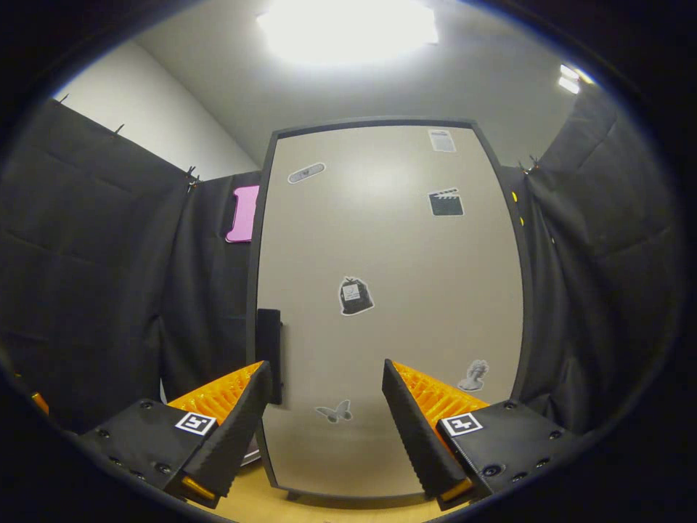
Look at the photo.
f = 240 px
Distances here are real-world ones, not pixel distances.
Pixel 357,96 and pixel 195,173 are 194.3 cm apart.
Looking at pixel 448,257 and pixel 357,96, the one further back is pixel 357,96.
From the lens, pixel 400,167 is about 32.2 cm away.
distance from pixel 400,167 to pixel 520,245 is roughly 21.9 cm
